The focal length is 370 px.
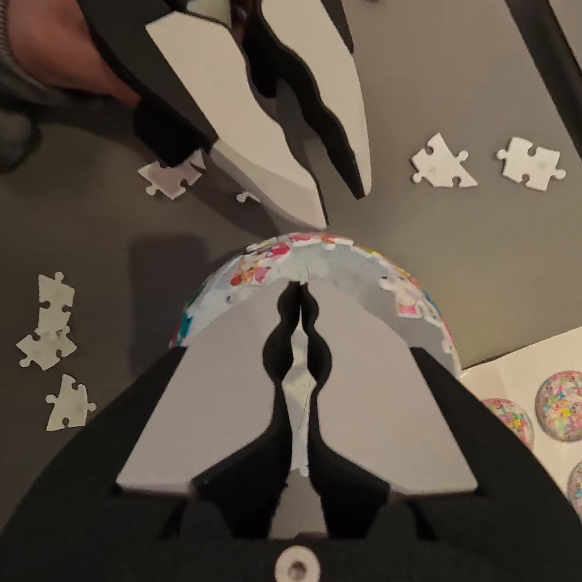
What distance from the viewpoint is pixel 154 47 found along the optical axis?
132mm

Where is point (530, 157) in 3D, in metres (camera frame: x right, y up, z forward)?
(0.150, 0.082, 0.233)

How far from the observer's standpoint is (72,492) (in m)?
0.061

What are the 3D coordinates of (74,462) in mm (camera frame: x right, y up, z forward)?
(-39, -31, 66)

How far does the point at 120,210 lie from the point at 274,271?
0.539ft

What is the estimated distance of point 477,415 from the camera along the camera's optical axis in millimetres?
74

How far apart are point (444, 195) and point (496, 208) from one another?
0.112 ft

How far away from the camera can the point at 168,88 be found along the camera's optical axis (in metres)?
0.133

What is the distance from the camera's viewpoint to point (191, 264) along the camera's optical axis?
250 millimetres

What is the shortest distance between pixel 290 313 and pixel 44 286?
0.217 m

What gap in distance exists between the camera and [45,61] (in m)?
0.180

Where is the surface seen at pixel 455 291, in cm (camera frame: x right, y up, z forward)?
(10.6, -0.1, 23.6)

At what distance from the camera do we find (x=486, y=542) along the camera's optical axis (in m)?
0.053

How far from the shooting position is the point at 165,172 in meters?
0.251

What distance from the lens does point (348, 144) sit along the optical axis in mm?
160
